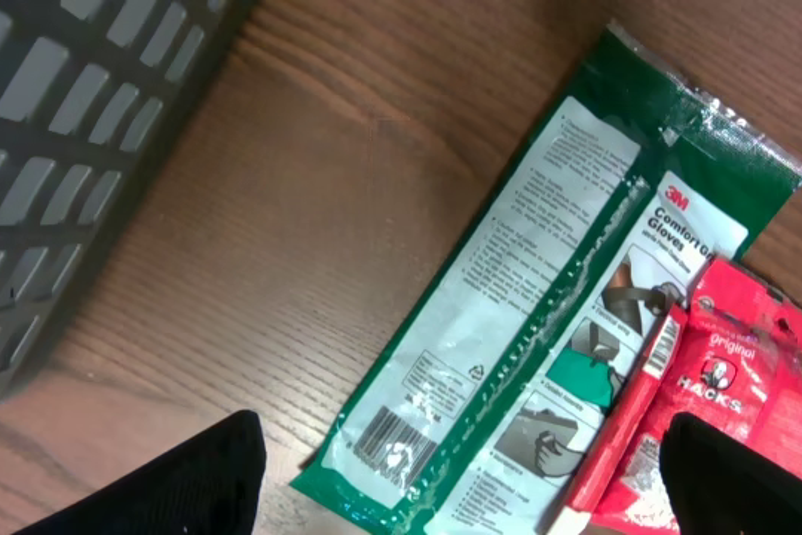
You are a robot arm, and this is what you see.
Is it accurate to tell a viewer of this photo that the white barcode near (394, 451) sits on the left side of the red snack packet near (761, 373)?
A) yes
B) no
A)

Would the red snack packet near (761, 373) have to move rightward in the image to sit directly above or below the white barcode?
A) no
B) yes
A)

